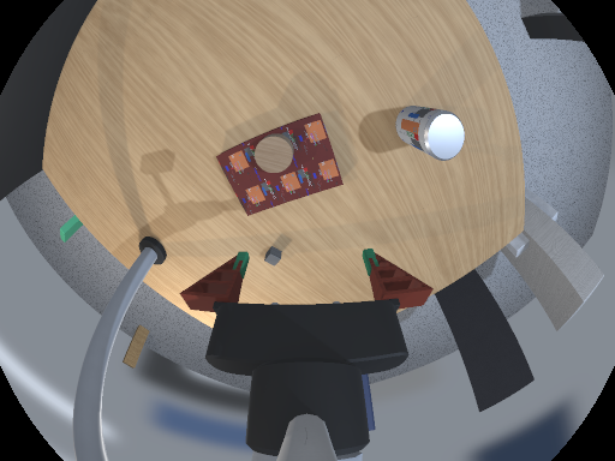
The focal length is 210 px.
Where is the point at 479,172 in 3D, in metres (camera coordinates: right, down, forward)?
(0.397, -0.134, 0.353)

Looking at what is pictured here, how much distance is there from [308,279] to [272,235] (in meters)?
0.16

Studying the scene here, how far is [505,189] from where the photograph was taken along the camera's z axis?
0.37m

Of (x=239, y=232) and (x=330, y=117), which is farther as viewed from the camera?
(x=239, y=232)

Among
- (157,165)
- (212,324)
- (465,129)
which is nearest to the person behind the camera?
(465,129)

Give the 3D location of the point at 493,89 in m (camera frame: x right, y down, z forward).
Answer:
(0.391, -0.297, 0.240)

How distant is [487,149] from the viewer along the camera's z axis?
320 millimetres

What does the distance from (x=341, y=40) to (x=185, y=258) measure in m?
0.60

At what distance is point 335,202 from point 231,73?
309 mm

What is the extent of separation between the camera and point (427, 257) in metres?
0.50

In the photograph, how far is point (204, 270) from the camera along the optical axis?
519mm

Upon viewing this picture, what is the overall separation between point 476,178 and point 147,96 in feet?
2.37

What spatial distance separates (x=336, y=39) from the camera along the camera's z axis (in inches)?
9.13

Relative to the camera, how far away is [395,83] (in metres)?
0.27

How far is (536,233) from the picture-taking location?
64.7 centimetres

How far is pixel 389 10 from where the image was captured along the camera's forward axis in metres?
0.19

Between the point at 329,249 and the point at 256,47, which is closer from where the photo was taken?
the point at 256,47
